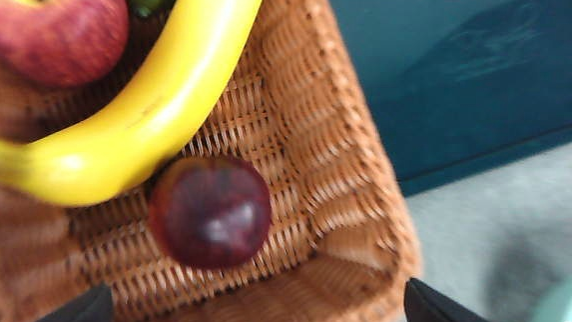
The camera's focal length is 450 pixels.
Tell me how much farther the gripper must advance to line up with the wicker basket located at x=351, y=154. about 0.121 metres
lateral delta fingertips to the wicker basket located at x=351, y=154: right by 0.047 metres
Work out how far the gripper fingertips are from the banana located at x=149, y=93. about 0.141 metres
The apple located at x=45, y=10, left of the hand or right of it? left
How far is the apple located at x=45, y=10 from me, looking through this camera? about 0.201 metres
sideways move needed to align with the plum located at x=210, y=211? left by 0.023 metres
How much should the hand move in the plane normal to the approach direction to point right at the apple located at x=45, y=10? left by 0.096 metres; up by 0.072 metres
